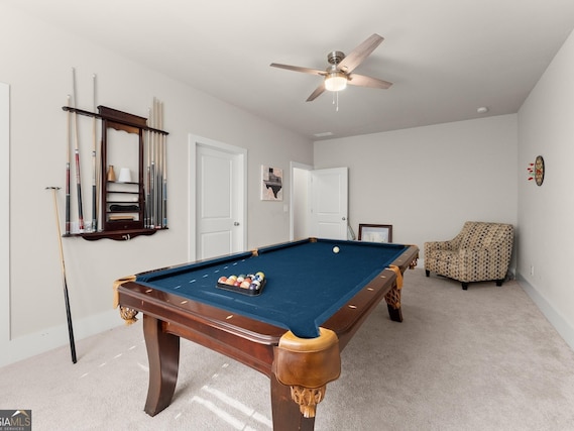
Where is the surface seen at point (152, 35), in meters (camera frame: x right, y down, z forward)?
(-1.12, -1.50, 2.28)

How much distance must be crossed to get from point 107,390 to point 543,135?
14.9 feet

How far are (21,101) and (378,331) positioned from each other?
3.38 metres

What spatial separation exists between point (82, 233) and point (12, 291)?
574 mm

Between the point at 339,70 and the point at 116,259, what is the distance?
2.64 metres

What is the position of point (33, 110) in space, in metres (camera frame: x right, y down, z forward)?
(-1.93, -0.80, 2.09)

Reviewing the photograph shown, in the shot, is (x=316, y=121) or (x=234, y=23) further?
(x=316, y=121)

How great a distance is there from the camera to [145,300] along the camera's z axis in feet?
4.03

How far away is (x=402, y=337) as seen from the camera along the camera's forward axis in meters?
2.28

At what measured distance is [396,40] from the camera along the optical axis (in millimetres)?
2281

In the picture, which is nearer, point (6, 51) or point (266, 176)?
point (6, 51)

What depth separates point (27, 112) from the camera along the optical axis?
6.78 ft

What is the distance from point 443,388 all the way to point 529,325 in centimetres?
156

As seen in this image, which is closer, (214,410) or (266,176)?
(214,410)

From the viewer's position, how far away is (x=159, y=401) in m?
1.44

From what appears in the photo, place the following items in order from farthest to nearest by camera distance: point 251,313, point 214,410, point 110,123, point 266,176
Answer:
1. point 266,176
2. point 110,123
3. point 214,410
4. point 251,313

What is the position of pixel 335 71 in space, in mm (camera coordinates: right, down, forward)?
(406, -1207, 2259)

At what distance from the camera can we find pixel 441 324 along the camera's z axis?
254 centimetres

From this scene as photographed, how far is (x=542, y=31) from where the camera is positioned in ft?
7.10

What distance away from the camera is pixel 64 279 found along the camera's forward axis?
2.11 metres

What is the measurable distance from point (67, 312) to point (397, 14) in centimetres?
334

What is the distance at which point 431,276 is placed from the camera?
4281 mm

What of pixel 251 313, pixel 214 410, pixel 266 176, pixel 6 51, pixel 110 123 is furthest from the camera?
pixel 266 176
